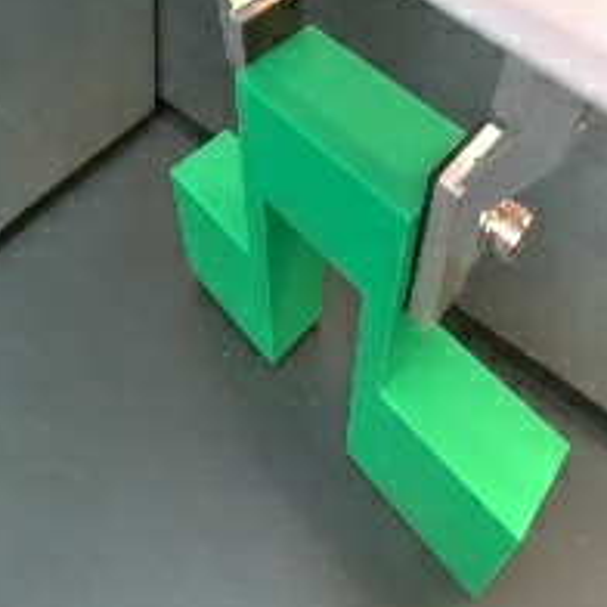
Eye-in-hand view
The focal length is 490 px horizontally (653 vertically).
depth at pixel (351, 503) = 182 mm
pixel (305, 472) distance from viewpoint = 189 mm
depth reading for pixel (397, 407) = 162 mm
